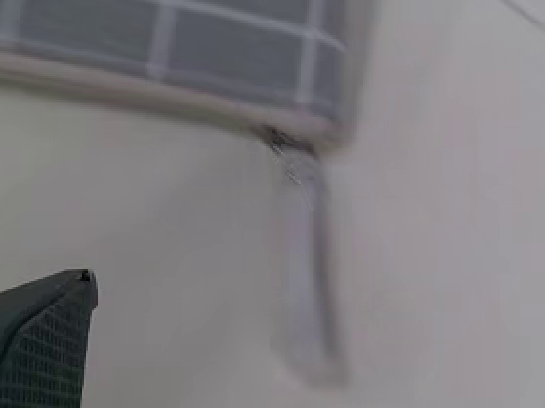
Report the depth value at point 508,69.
About 238 mm

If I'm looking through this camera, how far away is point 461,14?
About 247 mm

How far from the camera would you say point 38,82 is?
About 192 mm

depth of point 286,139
About 202 mm

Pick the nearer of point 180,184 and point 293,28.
Point 180,184

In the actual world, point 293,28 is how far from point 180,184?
About 59 mm

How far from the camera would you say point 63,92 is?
About 192 mm

